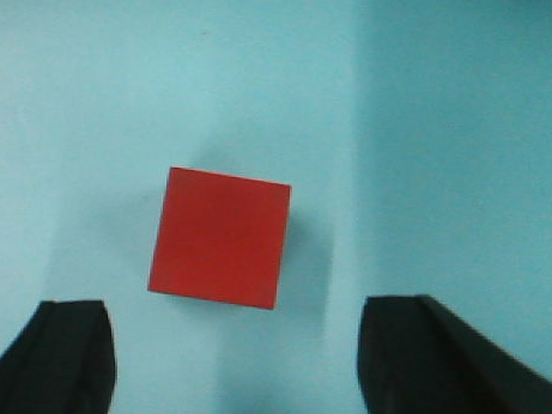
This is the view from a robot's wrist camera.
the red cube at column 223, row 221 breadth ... 3.6 cm.
